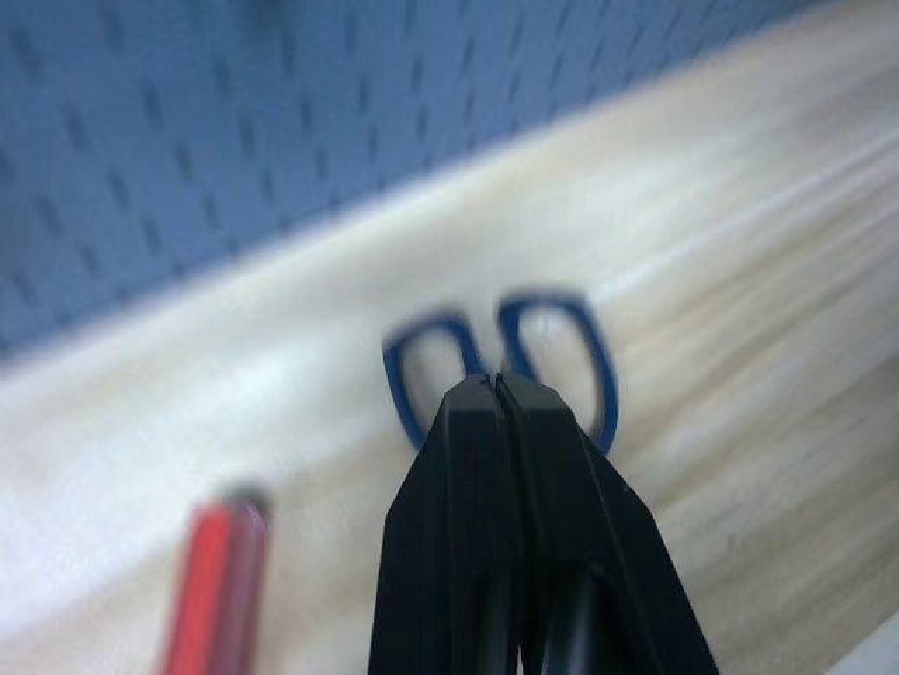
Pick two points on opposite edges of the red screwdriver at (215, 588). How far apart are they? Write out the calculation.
True span ≈ 2.5 cm
Edge pixels: (180, 583), (258, 595)
Span in pixels = √((258 - 180)² + (595 - 583)²) = 79 px
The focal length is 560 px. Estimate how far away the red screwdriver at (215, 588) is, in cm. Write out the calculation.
Distance from the camera = focal length × true span / span in pixels = 560 × 2.5 / 79 = 17.7 cm
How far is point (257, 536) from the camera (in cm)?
18.5
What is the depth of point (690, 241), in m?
0.243
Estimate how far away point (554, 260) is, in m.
0.244
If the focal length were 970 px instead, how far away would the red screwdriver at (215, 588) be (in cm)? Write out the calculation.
Distance from the camera = focal length × true span / span in pixels = 970 × 2.5 / 79 = 30.7 cm
